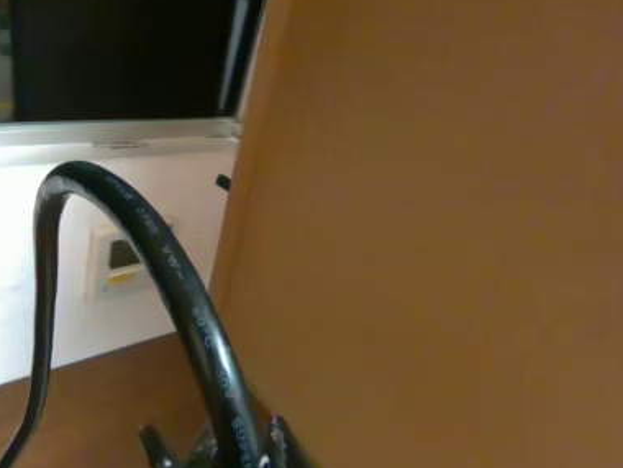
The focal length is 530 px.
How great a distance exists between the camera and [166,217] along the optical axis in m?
0.805

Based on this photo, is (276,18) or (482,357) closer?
(482,357)

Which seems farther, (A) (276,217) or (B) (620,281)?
(A) (276,217)

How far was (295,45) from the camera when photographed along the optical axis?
0.755m

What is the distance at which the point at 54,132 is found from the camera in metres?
0.664

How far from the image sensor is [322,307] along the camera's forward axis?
0.779 m

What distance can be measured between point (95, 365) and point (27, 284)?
0.714 ft

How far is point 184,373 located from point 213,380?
872mm

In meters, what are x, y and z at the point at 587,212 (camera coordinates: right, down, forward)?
(0.253, -0.019, 0.521)

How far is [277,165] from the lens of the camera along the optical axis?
0.807 m

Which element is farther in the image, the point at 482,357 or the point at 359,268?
the point at 359,268

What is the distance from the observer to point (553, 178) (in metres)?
0.538

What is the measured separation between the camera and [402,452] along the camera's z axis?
27.82 inches

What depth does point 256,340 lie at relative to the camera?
0.896 metres

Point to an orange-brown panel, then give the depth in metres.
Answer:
(520, 197), 0.561 metres

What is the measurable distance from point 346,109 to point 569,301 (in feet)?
1.131

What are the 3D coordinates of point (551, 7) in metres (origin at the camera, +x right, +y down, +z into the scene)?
(0.219, -0.209, 0.519)

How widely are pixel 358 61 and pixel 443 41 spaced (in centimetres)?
11.9

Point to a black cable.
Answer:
(176,279)
